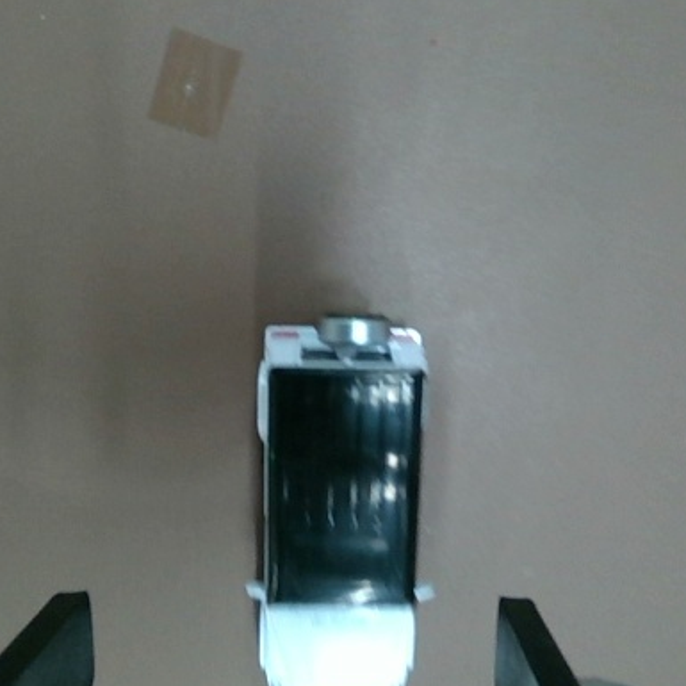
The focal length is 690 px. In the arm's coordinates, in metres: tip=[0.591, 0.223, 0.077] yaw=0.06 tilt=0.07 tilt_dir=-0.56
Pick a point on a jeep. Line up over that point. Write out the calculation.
Jeep: at (343, 522)
Going straight down, the gripper lands at: (300, 560)
Gap right in the picture ≈ 0.013 m
Gap up in the picture ≈ 0.011 m
Picture right, in the arm's axes = (cos(yaw), sin(yaw)) = (cos(0.06), sin(0.06)) = (0.998, 0.060)
Picture up, in the arm's axes = (-sin(yaw), cos(yaw)) = (-0.060, 0.998)
Move = gap right × picture right + gap up × picture up = 0.013 × (0.998, 0.060) + 0.011 × (-0.060, 0.998) = (0.012, 0.012) m
Target = tip + move = (0.591, 0.223) + (0.012, 0.012) = (0.603, 0.235) m
Distance to move = √(0.012² + 0.012²) = 0.017 m
Lined up already (within 0.02 m)? 0.017 < 0.02, so yes
